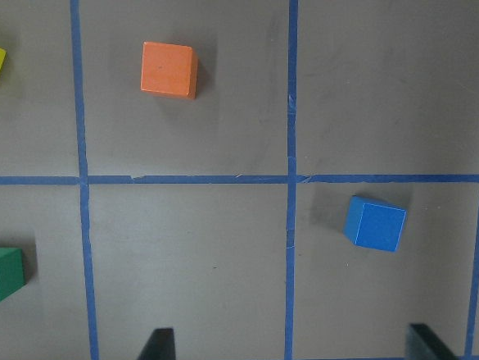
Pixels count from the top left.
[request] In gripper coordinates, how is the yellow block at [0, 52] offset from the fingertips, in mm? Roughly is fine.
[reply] left 295 millimetres; up 185 millimetres; forward 272 millimetres
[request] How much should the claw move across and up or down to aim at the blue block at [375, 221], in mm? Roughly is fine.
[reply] right 114 millimetres; up 2 millimetres
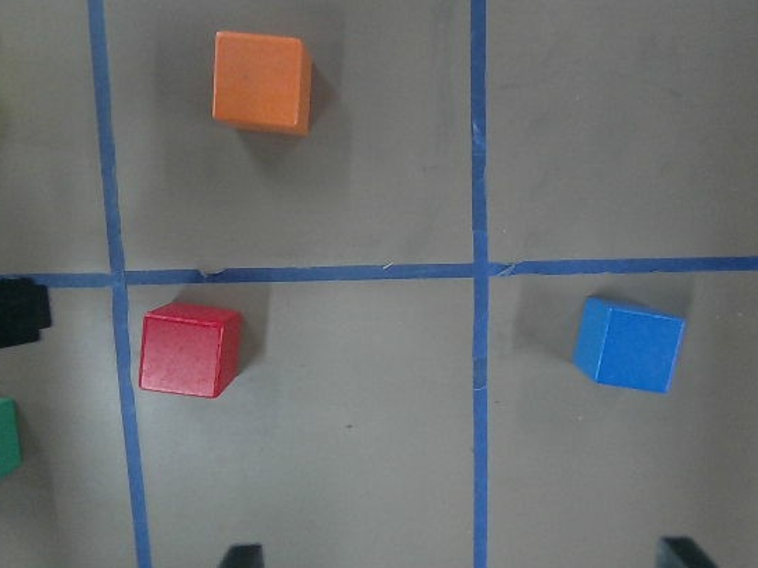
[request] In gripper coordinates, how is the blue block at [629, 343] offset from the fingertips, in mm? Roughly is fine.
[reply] right 125 millimetres; up 17 millimetres; forward 247 millimetres
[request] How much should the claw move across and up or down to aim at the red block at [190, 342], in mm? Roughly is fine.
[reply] left 145 millimetres; up 19 millimetres
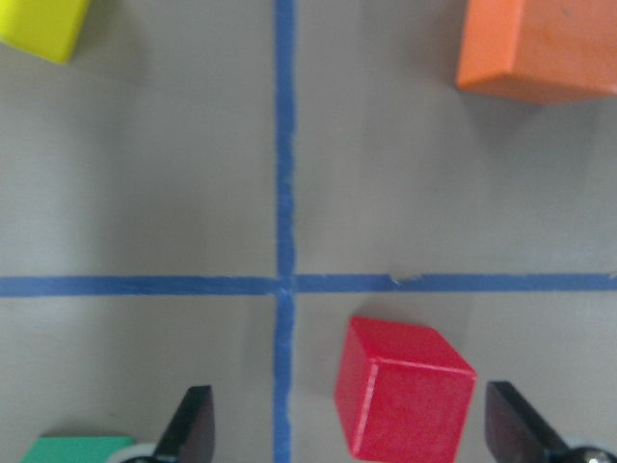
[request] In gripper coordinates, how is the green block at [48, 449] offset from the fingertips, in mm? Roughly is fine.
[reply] left 143 millimetres; down 56 millimetres; forward 53 millimetres
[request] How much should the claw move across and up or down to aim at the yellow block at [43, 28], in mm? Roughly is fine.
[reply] left 114 millimetres; up 133 millimetres
